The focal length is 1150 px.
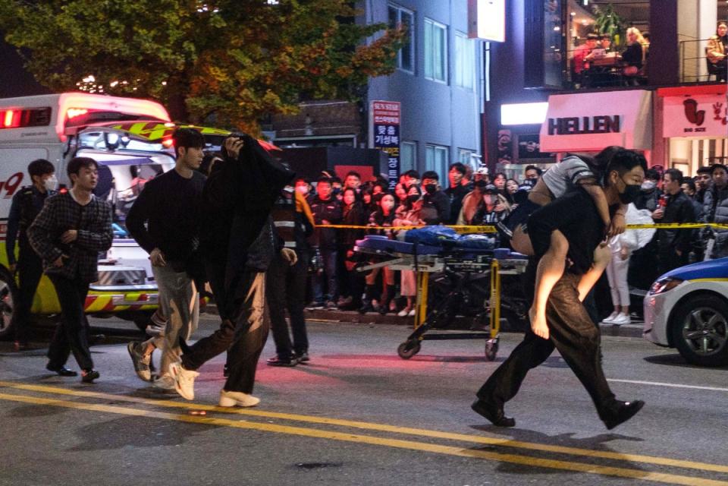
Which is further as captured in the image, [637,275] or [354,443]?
[637,275]

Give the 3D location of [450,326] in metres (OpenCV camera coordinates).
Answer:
(1.09, 1.06, 14.60)

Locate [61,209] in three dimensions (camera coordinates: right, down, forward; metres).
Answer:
(-2.54, -0.28, 9.67)

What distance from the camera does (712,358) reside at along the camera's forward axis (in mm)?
10828

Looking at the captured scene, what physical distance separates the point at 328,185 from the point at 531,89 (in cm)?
1357

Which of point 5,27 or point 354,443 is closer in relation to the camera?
point 354,443

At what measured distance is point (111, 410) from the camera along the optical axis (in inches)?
322

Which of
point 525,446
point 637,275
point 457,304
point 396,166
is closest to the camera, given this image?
point 525,446

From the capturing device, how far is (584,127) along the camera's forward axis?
27.1 metres

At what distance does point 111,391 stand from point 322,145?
21.1 m

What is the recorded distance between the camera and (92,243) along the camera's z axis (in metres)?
9.60

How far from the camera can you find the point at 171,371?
28.6 ft

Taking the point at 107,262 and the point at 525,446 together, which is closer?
the point at 525,446

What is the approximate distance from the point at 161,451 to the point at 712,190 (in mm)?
9952

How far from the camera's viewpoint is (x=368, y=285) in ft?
52.4

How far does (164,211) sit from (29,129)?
473cm

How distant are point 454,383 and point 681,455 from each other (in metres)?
3.00

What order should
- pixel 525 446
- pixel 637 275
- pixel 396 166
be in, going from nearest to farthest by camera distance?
pixel 525 446 → pixel 637 275 → pixel 396 166

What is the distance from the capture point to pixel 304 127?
98.0ft

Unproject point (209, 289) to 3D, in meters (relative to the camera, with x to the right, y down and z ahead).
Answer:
(-1.27, 0.38, 9.49)

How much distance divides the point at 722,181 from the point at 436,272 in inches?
186

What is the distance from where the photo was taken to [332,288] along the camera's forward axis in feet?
54.3

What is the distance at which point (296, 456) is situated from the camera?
6621mm
